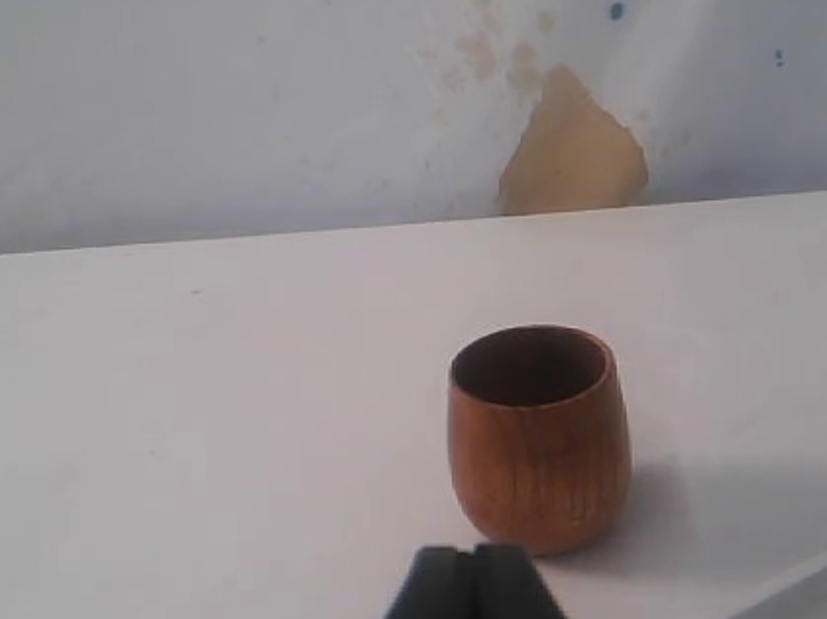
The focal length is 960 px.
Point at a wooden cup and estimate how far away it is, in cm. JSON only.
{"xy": [537, 433], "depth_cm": 35.9}
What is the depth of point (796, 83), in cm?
66.7
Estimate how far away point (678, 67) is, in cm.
66.8
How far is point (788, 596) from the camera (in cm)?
34.8
